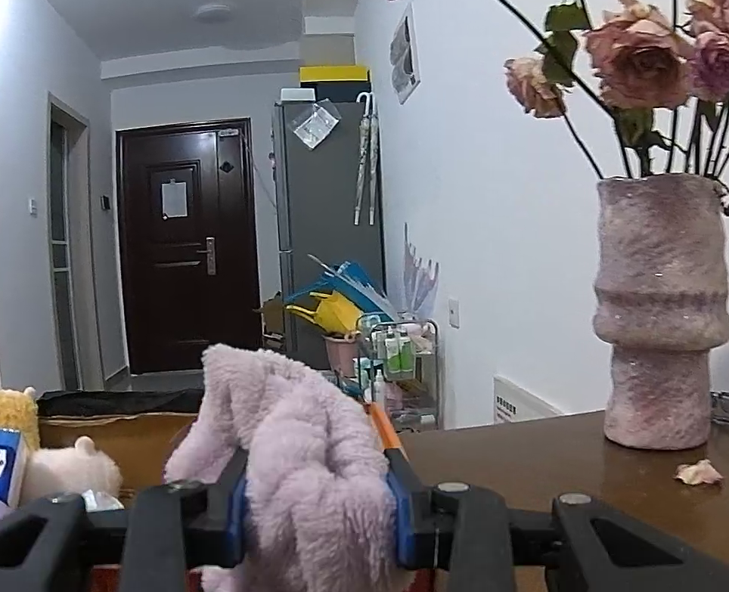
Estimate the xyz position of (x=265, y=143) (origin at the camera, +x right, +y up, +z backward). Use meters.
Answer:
(-0.791, 1.256, -4.452)

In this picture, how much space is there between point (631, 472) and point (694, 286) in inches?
6.27

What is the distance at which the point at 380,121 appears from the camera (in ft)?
9.315

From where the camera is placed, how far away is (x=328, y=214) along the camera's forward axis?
294.3 cm

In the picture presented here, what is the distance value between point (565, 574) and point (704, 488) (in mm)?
373

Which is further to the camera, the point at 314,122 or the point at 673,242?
the point at 314,122

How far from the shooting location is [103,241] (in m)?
4.024

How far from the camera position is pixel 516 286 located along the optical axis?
132.2 centimetres

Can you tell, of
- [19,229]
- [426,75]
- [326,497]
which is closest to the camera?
[326,497]

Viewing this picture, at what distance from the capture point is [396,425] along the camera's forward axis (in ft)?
6.603

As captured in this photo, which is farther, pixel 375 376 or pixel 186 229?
pixel 186 229

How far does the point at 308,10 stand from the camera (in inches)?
132.27

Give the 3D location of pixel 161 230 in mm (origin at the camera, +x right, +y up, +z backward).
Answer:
(-1665, 551, -4424)

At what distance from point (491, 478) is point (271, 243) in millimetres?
4260

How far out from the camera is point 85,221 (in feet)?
11.904

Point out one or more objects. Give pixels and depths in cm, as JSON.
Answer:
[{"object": "fluffy purple cloth", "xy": [311, 494], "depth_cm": 10.5}, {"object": "bumpy pink vase", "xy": [662, 305], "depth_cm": 42.1}, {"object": "fallen petal", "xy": [700, 473], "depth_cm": 35.8}, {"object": "white plush toy", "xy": [76, 464], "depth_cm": 33.4}]

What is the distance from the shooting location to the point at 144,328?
4.455 metres

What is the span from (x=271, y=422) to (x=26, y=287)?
312.4cm
